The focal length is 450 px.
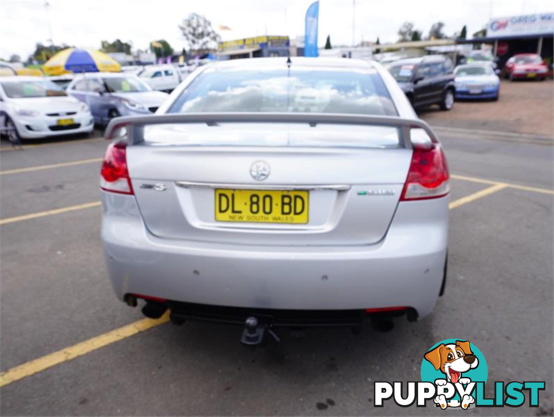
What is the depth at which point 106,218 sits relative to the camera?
2287 mm

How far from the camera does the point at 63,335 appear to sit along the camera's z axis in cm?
279

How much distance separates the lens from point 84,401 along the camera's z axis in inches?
87.9

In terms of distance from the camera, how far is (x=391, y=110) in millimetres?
2621

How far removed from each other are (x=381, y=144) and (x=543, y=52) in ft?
135

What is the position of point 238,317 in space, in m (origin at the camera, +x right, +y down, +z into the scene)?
(-0.19, 0.53, 2.20)

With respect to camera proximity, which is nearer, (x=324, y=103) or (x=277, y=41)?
(x=324, y=103)

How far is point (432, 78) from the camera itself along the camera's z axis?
47.4ft

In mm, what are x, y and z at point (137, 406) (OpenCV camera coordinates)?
(-679, 967, 2197)

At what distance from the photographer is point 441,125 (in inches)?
495

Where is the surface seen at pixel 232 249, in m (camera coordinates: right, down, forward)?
(-0.20, 0.18, 2.05)

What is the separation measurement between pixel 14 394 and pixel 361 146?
7.00ft

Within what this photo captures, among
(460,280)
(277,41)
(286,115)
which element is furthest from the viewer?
(277,41)

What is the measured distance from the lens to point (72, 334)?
280 cm

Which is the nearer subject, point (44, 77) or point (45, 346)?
point (45, 346)

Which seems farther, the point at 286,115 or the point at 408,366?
the point at 408,366

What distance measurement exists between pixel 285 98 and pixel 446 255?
1337mm

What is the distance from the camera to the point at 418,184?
6.79 ft

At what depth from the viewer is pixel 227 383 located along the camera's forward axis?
7.72 ft

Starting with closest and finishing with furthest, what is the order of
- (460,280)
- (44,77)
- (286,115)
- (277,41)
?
(286,115) → (460,280) → (44,77) → (277,41)

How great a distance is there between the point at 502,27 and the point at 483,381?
40.5 metres

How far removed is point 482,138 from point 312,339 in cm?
963

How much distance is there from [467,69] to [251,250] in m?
18.7
